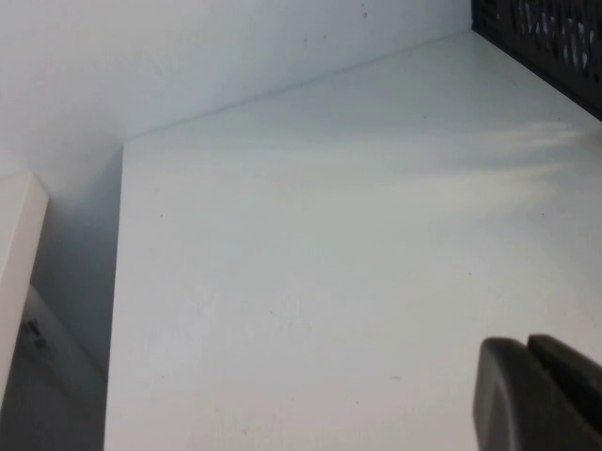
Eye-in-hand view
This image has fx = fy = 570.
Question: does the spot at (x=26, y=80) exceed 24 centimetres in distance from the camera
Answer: Yes

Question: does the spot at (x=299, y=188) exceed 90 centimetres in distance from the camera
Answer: No

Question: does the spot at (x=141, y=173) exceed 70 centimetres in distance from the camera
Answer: No

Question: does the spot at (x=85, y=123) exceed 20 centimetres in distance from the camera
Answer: Yes

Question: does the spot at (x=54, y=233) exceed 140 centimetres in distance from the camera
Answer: No

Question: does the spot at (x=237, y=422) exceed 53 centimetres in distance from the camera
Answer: No

